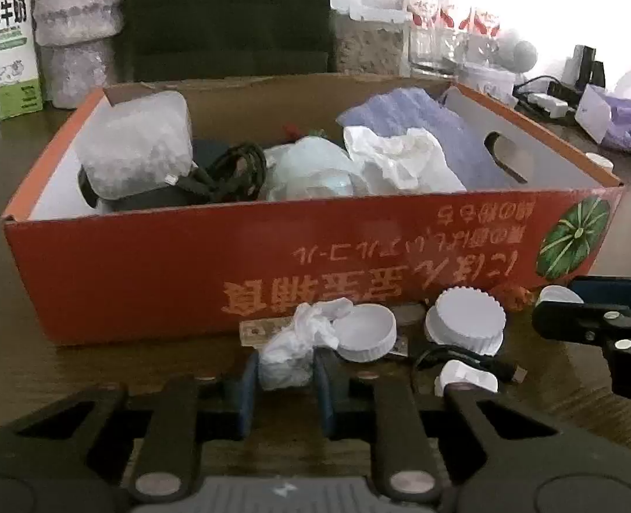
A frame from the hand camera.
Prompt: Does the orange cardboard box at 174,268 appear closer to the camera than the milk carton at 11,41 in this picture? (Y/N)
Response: Y

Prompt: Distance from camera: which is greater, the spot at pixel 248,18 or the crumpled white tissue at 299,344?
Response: The spot at pixel 248,18 is farther.

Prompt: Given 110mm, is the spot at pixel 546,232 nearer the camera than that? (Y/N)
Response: N

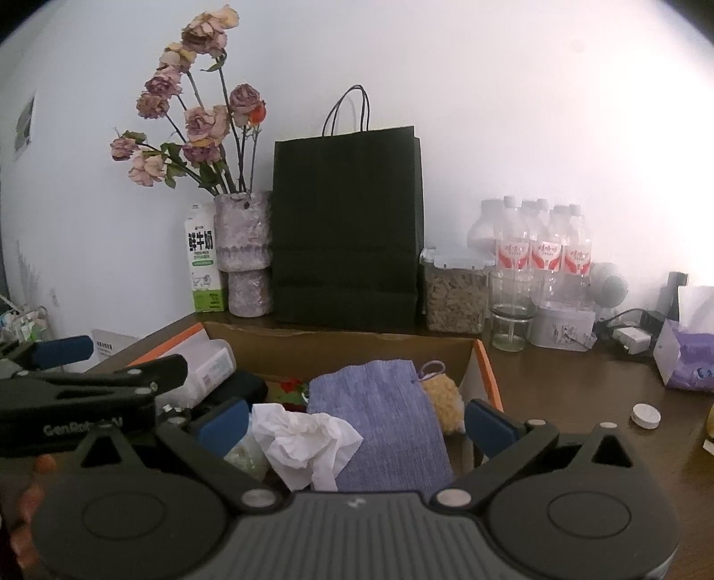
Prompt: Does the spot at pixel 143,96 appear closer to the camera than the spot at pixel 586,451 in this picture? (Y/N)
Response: N

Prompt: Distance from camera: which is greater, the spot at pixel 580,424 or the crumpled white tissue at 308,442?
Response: The spot at pixel 580,424 is farther.

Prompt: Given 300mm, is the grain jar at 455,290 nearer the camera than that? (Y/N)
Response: N

